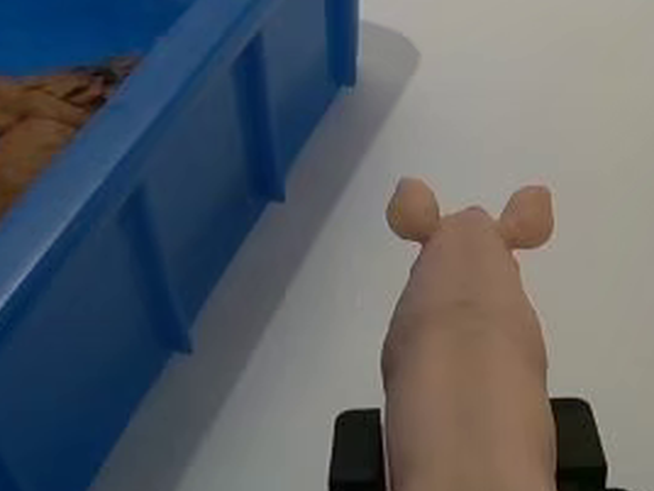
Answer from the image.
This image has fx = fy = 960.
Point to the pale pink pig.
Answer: (467, 389)
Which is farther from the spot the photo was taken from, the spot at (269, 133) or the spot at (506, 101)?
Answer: The spot at (506, 101)
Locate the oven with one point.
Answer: No oven in this image
